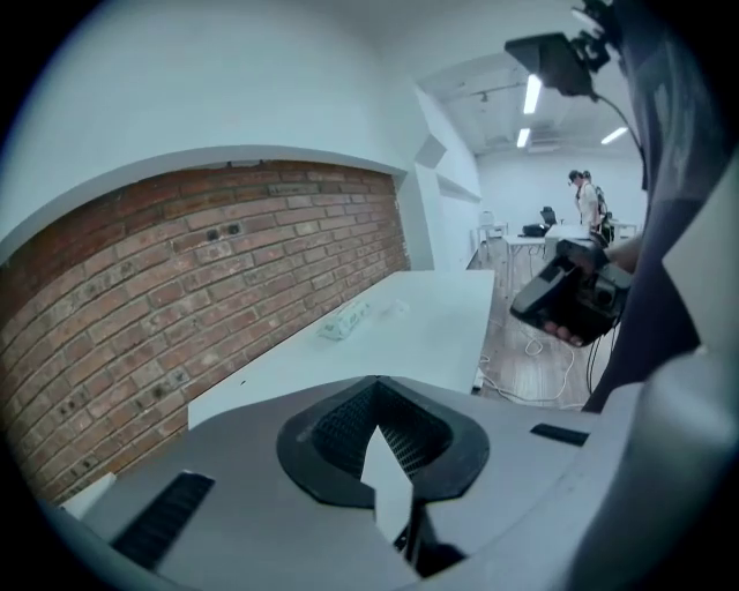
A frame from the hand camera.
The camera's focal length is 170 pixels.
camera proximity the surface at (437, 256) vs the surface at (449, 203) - The surface at (437, 256)
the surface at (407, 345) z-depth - 42.4 cm
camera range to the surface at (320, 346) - 50.9 cm
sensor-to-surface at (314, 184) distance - 67.3 cm
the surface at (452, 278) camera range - 78.0 cm
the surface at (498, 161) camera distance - 360.1 cm
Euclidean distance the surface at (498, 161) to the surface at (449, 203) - 374.7 cm
